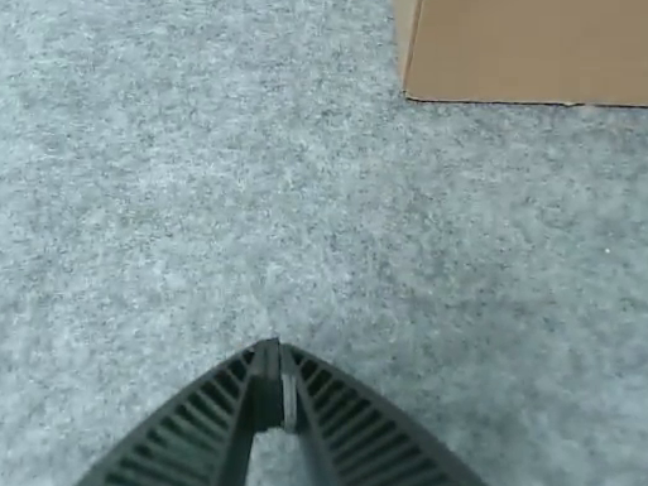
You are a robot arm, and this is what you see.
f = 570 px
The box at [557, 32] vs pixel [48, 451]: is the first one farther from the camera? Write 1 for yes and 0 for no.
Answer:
1
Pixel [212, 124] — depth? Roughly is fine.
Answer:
That's 23 cm.
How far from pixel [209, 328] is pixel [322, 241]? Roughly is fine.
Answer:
It's about 5 cm.
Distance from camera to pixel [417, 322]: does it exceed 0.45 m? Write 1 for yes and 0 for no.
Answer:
0
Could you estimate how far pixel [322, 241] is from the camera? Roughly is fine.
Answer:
It's about 20 cm away.
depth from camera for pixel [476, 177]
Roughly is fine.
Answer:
Approximately 22 cm.
